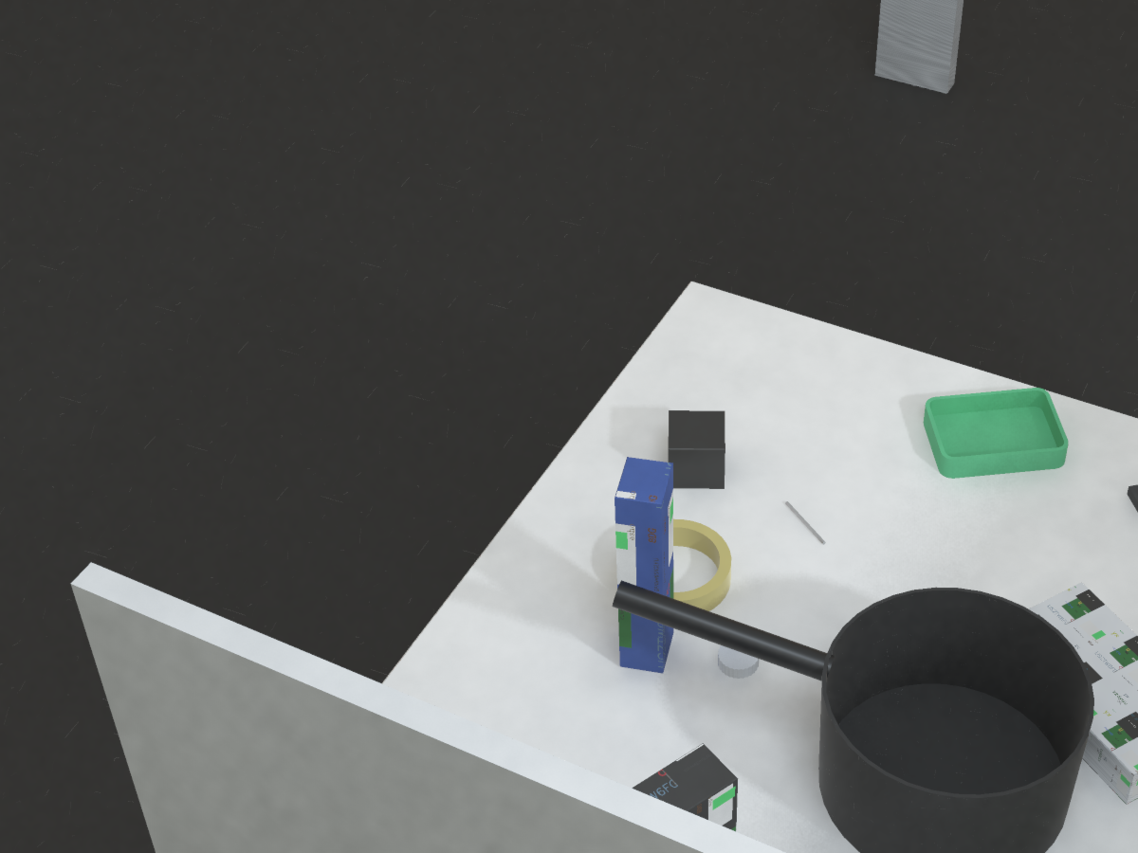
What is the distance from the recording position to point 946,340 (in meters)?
2.916

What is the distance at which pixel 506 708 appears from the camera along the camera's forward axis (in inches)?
63.80

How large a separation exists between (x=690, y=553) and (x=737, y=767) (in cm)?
23.4

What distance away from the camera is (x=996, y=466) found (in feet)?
5.862

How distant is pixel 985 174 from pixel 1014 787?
1833mm

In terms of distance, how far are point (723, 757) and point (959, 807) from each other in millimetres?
227

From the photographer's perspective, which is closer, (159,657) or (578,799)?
(578,799)

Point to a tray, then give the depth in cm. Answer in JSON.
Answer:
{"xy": [995, 432], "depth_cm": 182.9}

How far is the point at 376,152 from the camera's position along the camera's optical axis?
331.8 cm

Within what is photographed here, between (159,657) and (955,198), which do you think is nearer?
(159,657)

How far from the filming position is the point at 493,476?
9.012ft

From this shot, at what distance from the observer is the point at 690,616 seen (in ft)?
4.952

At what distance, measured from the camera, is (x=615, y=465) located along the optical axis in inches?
71.69

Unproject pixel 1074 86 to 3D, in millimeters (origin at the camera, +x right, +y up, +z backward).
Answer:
(864, 580, -3378)

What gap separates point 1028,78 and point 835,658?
211.6cm

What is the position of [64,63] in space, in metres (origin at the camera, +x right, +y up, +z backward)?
(-0.905, 0.651, -3.552)

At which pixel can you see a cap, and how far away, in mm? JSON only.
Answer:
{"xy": [736, 662], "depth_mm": 1631}

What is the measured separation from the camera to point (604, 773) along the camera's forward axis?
1.569 meters

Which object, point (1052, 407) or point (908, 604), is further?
point (1052, 407)
